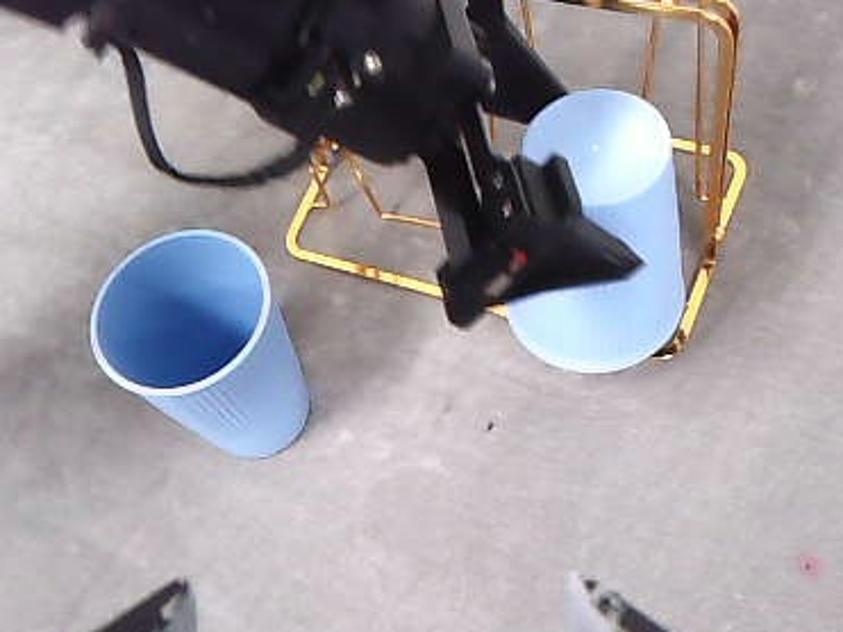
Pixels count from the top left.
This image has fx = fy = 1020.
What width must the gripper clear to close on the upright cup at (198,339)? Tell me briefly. Looks like 10.9 centimeters.
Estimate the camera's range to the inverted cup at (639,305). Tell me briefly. The camera is 42.9 centimeters from the inverted cup at (639,305).
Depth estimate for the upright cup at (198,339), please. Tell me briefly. 51.9 centimeters.
